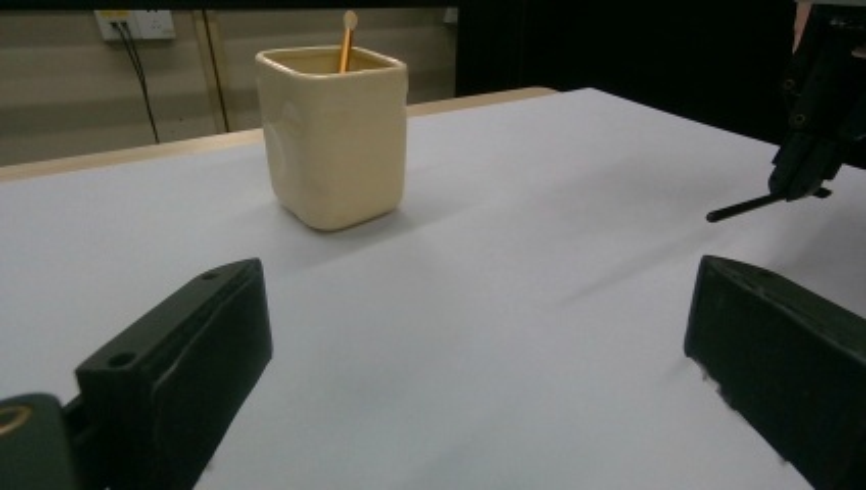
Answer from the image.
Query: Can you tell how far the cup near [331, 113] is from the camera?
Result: 26.7 cm
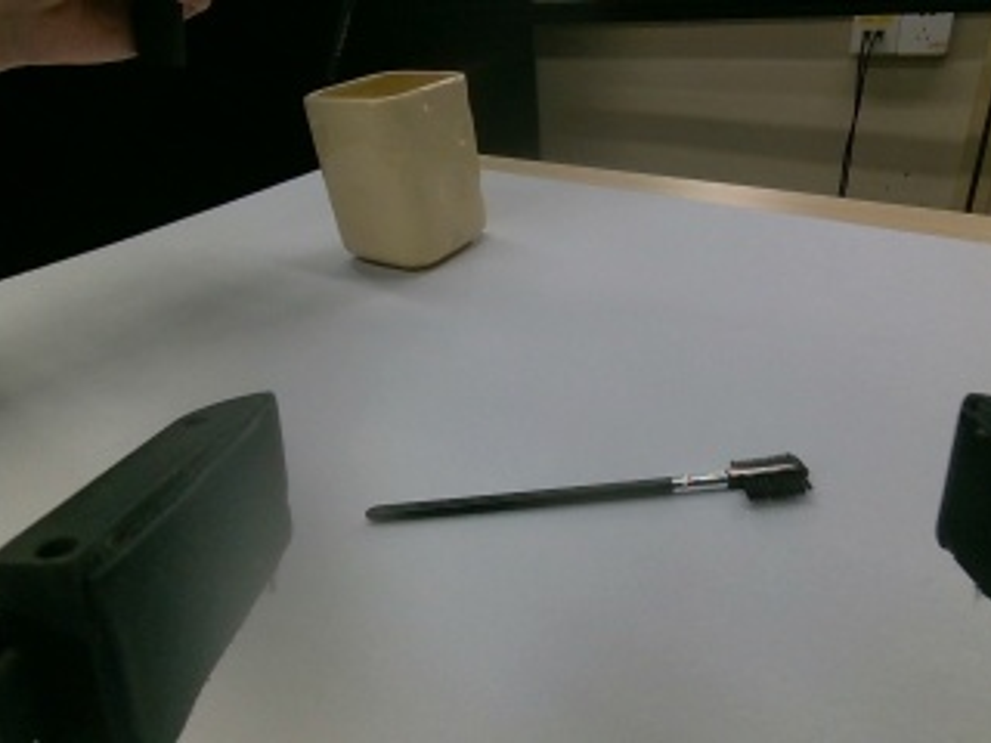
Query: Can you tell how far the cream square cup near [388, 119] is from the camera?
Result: 38.6 cm
